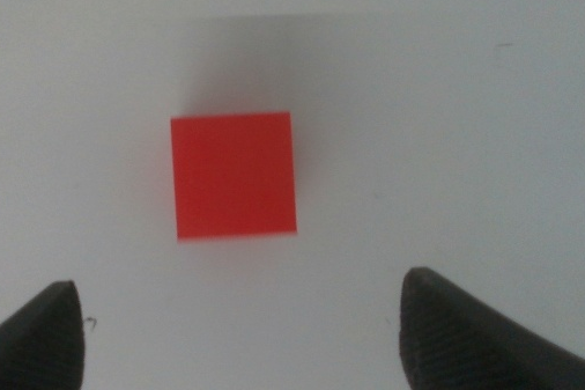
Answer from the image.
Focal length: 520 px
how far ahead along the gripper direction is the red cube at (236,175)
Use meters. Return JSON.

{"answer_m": 0.093}

